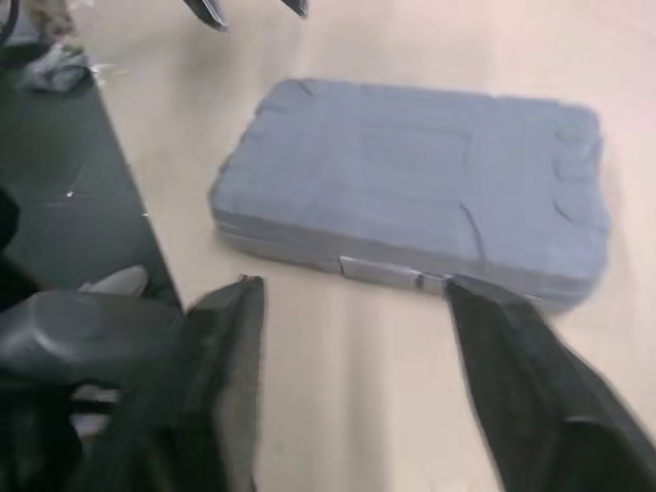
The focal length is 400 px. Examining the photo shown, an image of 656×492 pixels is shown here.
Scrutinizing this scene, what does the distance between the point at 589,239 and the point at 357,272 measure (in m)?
0.101

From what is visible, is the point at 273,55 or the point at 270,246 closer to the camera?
the point at 270,246

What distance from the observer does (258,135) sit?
23.3 cm

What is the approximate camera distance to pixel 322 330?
0.577 feet

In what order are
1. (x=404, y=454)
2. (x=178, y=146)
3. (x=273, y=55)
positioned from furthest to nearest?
(x=273, y=55) → (x=178, y=146) → (x=404, y=454)

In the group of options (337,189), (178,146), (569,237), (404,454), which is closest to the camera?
(404,454)

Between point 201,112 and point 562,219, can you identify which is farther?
point 201,112

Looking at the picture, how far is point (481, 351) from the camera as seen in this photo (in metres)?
0.078

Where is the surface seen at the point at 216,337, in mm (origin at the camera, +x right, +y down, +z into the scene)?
(-18, 15, 65)

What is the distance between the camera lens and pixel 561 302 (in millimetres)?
168

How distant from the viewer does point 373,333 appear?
0.172 meters

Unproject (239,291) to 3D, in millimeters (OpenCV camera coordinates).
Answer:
(-18, 9, 82)

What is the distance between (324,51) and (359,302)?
0.201 meters

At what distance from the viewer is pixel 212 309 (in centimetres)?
7.4

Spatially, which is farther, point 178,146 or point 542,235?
point 178,146

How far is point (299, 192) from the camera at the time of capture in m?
0.207

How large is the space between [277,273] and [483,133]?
5.05 inches

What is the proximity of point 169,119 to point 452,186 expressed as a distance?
19.4cm

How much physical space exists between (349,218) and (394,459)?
0.104 metres

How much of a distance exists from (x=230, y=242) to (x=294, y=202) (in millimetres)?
39

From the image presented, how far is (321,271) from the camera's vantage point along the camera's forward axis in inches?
7.64

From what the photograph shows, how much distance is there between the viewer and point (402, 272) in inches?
7.05

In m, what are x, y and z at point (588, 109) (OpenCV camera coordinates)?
(0.136, -0.072, 0.209)
